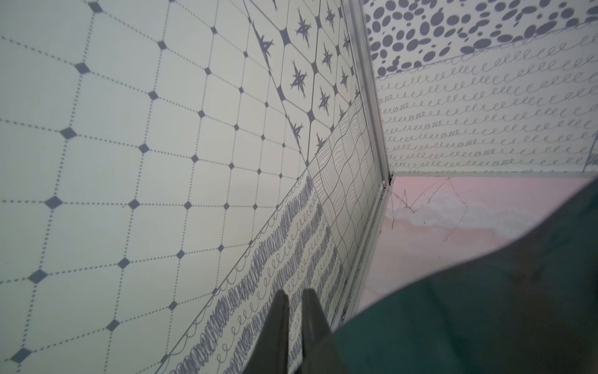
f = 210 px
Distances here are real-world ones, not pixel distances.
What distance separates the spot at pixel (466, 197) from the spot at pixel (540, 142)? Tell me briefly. About 0.175 m.
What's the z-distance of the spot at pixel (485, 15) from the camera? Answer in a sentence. It's roughly 0.379 m from the lens.
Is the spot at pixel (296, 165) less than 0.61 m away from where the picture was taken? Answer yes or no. Yes
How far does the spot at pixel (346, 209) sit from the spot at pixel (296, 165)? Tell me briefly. Around 0.211 m.
